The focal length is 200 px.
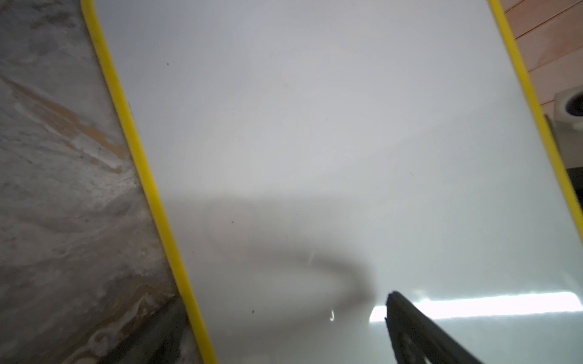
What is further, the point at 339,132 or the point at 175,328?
the point at 339,132

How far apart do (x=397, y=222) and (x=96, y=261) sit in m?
0.14

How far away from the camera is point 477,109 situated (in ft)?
0.41

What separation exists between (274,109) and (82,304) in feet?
0.37

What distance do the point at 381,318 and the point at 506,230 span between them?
8.9 cm

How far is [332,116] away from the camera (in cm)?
11.0

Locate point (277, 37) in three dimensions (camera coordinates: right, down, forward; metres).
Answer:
(-0.005, -0.074, 0.109)

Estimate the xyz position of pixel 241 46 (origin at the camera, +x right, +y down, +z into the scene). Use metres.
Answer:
(-0.023, -0.068, 0.106)

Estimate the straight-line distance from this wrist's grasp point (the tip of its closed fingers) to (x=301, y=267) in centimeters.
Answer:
1.8

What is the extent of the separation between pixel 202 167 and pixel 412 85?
12.6 cm

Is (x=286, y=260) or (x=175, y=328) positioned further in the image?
(x=286, y=260)

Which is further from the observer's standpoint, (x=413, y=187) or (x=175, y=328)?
(x=413, y=187)

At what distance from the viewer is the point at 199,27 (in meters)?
0.10

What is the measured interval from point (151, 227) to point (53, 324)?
0.04m

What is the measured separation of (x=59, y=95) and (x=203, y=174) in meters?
0.07

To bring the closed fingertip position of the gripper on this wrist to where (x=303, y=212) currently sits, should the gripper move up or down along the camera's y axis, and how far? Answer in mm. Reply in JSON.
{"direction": "up", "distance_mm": 38}

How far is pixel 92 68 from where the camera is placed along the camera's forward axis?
9.7cm

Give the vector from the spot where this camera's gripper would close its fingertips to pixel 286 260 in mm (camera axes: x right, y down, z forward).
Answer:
(0, -14, 11)

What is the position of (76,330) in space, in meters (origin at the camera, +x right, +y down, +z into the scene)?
(-0.080, 0.051, 0.077)

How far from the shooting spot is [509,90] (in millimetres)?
130

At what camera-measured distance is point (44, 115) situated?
0.09 m

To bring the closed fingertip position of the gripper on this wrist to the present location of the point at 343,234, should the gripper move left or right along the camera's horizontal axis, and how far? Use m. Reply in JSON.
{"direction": "right", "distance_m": 0.030}

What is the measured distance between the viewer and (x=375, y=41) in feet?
0.39

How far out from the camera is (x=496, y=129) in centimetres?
12.5

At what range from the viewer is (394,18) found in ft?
0.40
